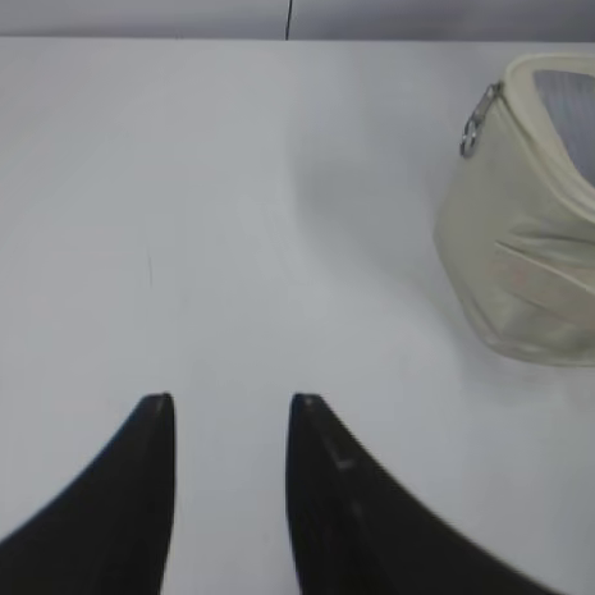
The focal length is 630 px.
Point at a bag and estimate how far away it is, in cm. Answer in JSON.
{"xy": [530, 229], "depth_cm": 36.5}
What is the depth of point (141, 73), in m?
0.64
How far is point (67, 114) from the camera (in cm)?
58.7
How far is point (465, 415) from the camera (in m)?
0.39
